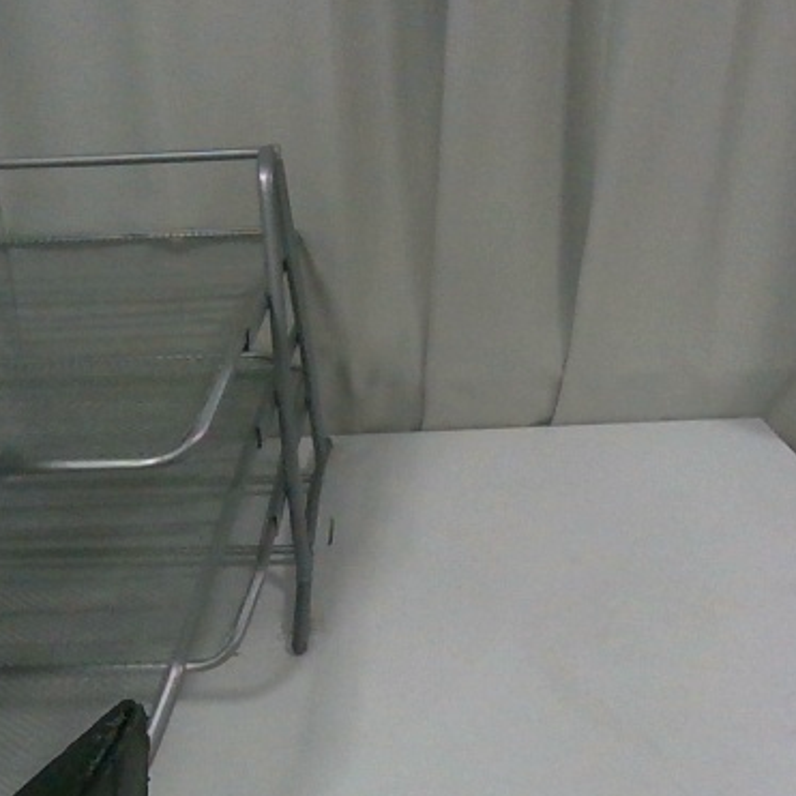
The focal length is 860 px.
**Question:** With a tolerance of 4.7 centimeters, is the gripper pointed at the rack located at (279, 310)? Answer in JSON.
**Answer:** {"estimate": false}

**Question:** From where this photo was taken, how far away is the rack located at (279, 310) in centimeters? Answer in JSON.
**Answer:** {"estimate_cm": 48.3}

